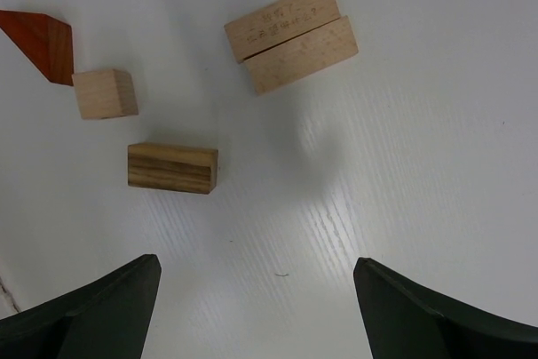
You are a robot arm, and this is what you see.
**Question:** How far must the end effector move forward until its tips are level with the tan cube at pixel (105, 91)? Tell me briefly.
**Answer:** Estimated 13.6 cm.

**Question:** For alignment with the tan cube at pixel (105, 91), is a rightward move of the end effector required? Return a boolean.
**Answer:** False

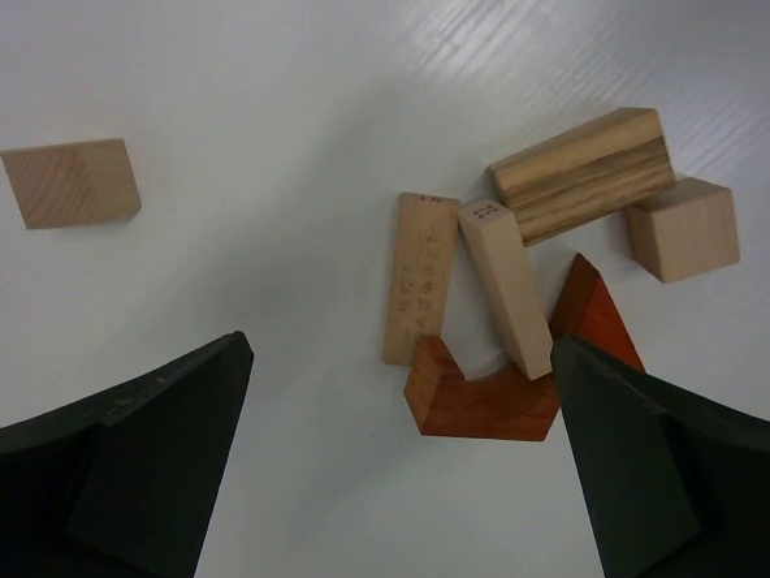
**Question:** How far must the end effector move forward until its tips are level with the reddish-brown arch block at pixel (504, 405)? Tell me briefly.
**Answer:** Estimated 1.8 cm.

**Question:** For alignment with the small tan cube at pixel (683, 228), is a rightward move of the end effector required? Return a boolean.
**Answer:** True

